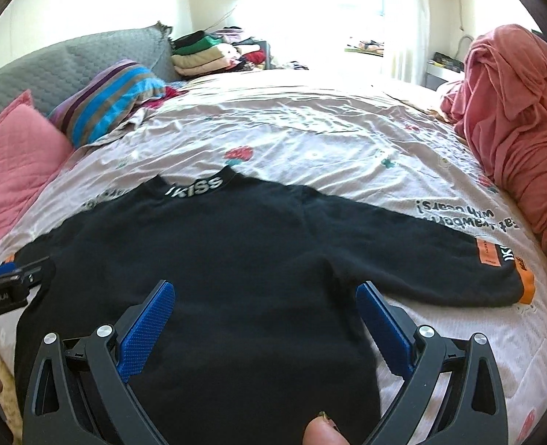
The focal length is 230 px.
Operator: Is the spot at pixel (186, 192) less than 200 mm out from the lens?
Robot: no
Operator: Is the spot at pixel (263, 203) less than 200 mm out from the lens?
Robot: no
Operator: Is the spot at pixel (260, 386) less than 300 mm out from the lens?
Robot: yes
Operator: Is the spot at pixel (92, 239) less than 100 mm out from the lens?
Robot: no
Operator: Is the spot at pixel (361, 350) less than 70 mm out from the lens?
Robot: no
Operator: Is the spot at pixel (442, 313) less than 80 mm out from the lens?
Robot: no
